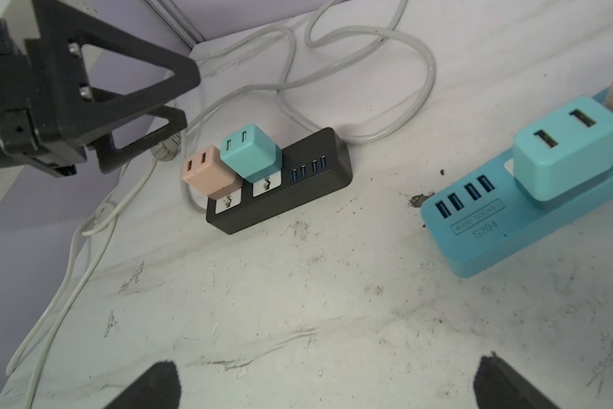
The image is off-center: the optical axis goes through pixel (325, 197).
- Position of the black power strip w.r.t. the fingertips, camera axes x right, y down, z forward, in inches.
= (-0.2, -2.7, 7.7)
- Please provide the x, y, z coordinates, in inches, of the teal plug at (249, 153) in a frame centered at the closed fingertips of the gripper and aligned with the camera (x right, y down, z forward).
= (-2.6, -3.3, 7.5)
